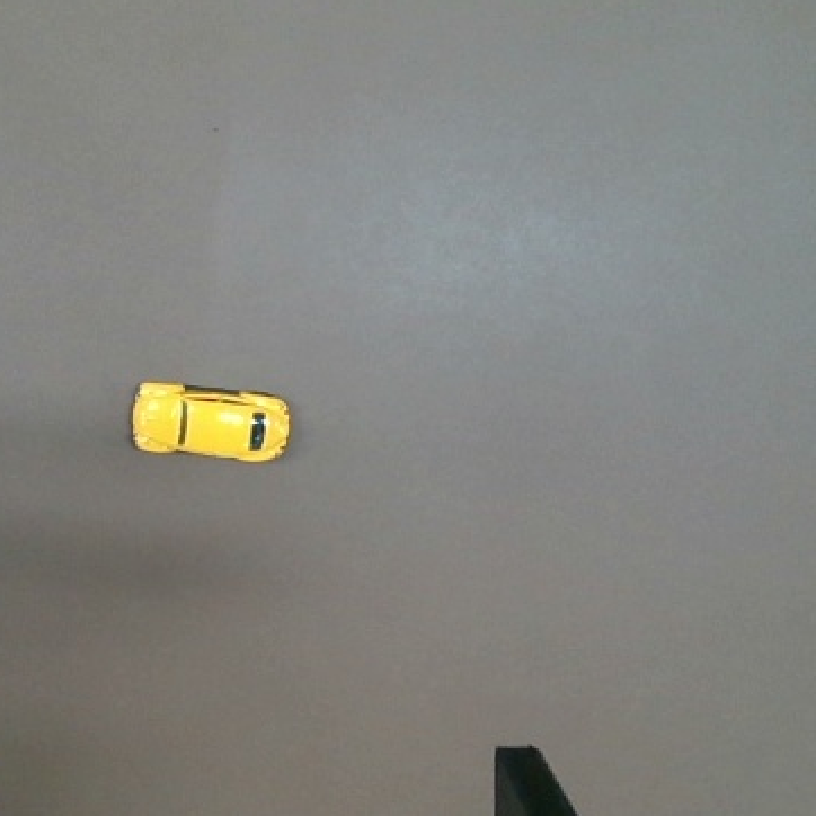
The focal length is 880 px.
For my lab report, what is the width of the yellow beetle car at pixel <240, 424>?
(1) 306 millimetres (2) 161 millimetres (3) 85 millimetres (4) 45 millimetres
4
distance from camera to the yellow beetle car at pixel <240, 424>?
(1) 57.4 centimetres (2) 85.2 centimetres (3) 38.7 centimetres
1
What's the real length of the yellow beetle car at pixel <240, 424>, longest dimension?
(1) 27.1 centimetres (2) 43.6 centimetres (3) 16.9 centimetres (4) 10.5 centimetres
4
